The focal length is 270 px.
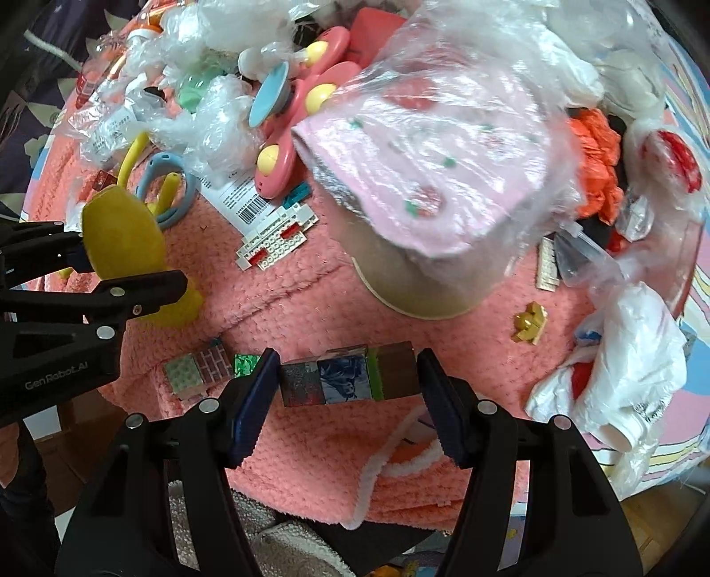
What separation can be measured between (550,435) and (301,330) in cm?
12.4

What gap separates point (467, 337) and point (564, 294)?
69mm

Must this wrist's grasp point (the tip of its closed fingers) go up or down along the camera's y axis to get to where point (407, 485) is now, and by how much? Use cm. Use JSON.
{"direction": "down", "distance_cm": 7.7}

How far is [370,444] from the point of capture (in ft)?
0.44

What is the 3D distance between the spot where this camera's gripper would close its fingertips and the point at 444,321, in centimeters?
5.1

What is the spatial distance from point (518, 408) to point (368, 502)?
0.10 m

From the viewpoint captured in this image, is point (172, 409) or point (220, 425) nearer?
point (220, 425)

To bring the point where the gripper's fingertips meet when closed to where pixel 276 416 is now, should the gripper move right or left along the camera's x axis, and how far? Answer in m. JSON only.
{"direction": "left", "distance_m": 0.044}

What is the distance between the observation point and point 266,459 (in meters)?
0.14

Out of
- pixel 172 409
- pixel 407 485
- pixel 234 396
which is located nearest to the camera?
pixel 234 396

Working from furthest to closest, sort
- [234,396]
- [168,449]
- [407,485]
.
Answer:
[407,485]
[234,396]
[168,449]

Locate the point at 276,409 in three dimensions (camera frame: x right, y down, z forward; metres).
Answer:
(-0.042, 0.070, 0.142)

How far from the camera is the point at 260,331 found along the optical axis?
0.15 meters

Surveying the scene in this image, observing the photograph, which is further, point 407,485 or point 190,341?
point 190,341

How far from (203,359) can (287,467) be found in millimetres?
83

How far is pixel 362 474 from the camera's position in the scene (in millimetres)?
129

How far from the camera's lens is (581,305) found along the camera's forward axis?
124 mm

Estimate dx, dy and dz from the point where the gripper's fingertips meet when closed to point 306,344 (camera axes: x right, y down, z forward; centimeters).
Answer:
(-2.5, -0.5, 1.4)

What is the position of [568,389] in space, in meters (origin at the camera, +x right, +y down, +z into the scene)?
(0.127, 0.061, 0.114)

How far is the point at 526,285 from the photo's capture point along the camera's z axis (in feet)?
0.43

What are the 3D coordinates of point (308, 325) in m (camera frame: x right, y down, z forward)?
(-0.023, 0.021, 0.144)

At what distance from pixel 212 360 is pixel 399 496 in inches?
5.35

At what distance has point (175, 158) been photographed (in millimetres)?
156

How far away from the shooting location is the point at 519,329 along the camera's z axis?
5.10 inches

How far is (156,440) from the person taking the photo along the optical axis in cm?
5.7

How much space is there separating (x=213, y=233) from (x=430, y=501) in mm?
206

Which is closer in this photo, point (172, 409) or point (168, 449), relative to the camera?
point (168, 449)
